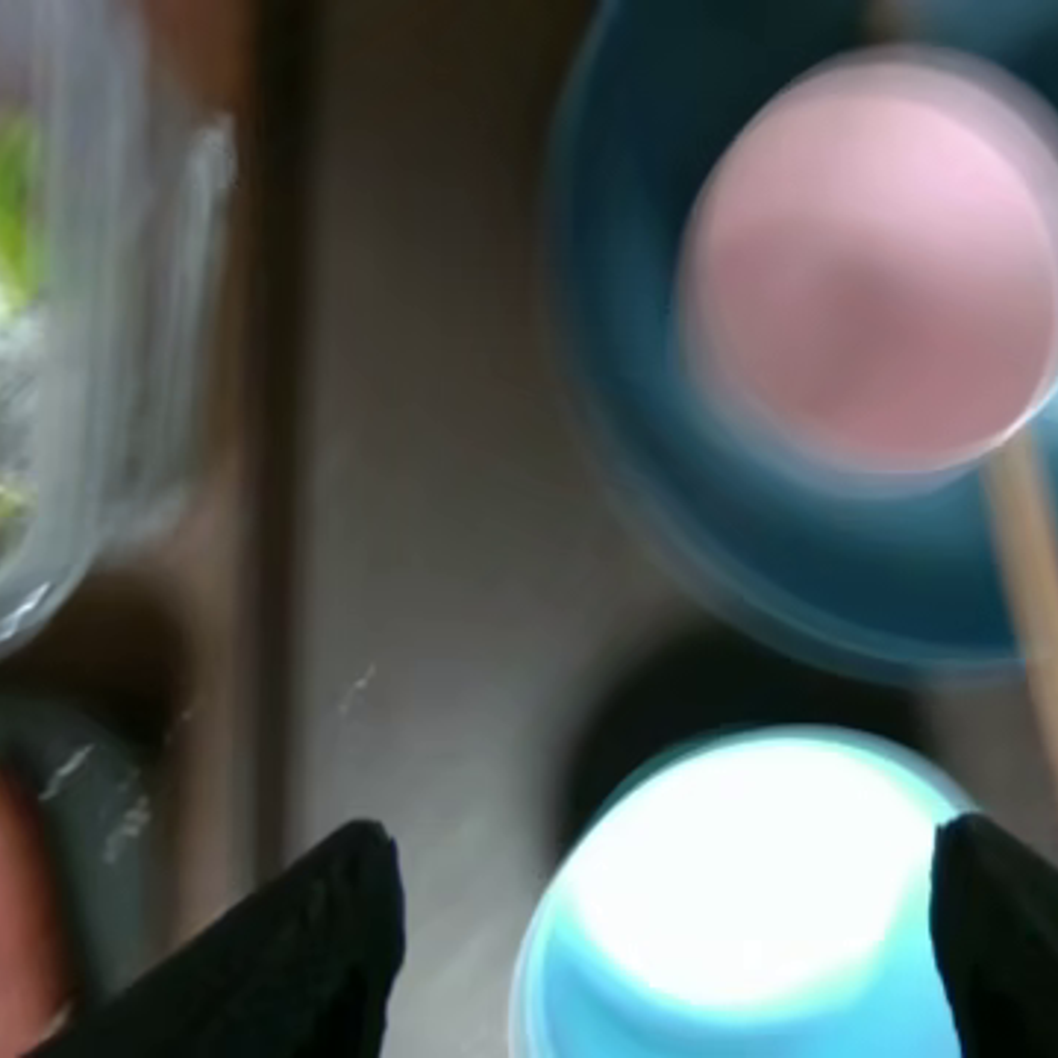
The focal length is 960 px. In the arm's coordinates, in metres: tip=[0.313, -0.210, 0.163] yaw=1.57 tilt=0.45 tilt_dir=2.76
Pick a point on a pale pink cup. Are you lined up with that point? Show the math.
Pale pink cup: at (880, 289)
Where the gripper would land: (542, 630)
Error right in the image ≈ 0.057 m
Error up in the image ≈ 0.077 m
Image right, in the arm's axes = (cos(yaw), sin(yaw)) = (cos(1.57), sin(1.57)) = (0.001, 1.000)
Image up, in the arm's axes = (-sin(yaw), cos(yaw)) = (-1.000, 0.001)
Move = error right × image right + error up × image up = 0.057 × (0.001, 1.000) + 0.077 × (-1.000, 0.001) = (-0.077, 0.057) m
New position = tip + move = (0.313, -0.210) + (-0.077, 0.057) = (0.236, -0.153) m
Length of the move = √((-0.077)² + 0.057²) = 0.096 m
Lined up (within 0.02 m)? 0.096 ≥ 0.02, so no
